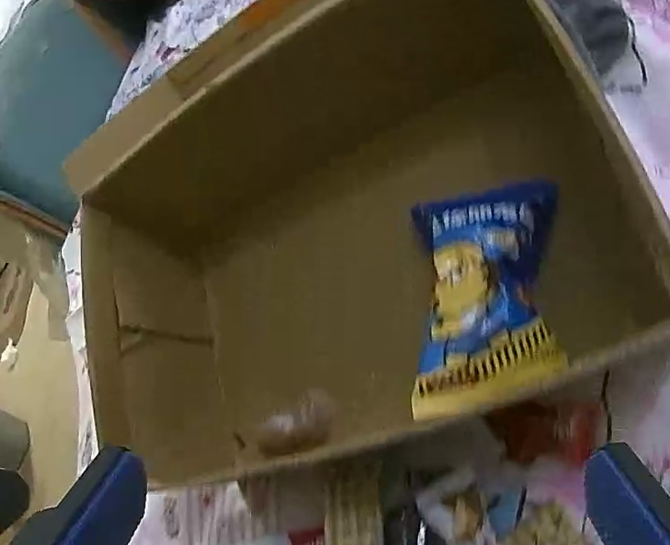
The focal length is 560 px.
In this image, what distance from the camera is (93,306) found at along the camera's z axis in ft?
1.001

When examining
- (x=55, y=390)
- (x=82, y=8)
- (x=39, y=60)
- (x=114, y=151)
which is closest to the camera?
(x=114, y=151)

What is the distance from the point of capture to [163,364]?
33.3 cm

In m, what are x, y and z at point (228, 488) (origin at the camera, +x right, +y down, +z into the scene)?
(-0.070, 0.138, 0.339)

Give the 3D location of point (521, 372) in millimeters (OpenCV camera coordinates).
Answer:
(84, 45, 240)

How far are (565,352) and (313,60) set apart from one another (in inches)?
7.37

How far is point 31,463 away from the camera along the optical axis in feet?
5.028

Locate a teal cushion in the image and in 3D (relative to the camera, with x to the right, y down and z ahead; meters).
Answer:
(25,126), at (-0.400, -0.190, 0.626)

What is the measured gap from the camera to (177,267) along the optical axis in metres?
0.376

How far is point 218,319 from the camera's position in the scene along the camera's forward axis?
1.243 feet

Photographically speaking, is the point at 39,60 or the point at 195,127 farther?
the point at 39,60

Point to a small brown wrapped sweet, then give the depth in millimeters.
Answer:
(302, 421), 302 millimeters

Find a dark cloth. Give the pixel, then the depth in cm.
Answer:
(588, 16), 28.3 cm

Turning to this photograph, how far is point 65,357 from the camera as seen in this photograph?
1639 millimetres

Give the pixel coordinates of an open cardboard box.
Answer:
[606, 144]

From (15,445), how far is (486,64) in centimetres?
180.8

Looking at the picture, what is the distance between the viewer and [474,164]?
29.3cm

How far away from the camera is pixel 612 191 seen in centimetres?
24.4

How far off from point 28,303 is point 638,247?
235.0 cm

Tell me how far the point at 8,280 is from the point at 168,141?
2629 millimetres
